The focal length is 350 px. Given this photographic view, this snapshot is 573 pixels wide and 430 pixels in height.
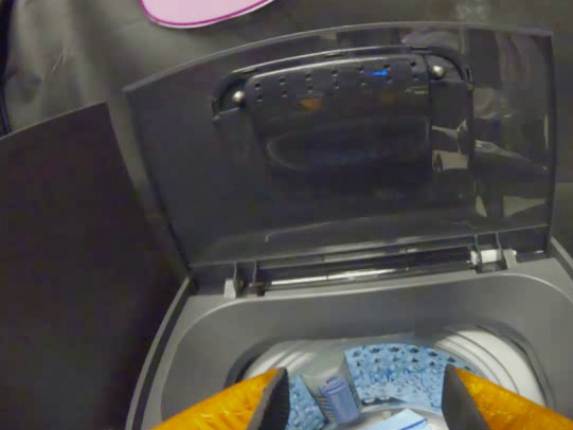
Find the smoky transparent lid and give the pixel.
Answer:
(342,151)

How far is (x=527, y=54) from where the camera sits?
187mm

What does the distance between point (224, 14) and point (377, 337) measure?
1.574 feet

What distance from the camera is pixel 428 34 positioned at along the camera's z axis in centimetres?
19.8

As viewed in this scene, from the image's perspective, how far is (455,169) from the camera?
9.79 inches

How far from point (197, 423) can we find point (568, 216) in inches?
23.38

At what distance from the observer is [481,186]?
25.1 centimetres

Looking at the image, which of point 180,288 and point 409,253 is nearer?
point 409,253

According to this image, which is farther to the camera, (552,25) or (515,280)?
(552,25)

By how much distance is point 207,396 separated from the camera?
263 mm

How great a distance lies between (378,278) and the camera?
0.970ft

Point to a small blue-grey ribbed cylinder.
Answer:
(339, 398)

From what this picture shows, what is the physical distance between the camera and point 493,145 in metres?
0.231

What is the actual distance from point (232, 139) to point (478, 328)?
0.297 m

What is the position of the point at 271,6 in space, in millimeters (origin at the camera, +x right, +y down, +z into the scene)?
(-39, -299, 362)

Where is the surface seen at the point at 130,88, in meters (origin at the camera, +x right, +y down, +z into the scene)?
(-0.138, -0.121, 0.254)

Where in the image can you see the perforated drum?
[392, 371]

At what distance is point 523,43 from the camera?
0.601ft

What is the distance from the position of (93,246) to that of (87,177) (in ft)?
0.204
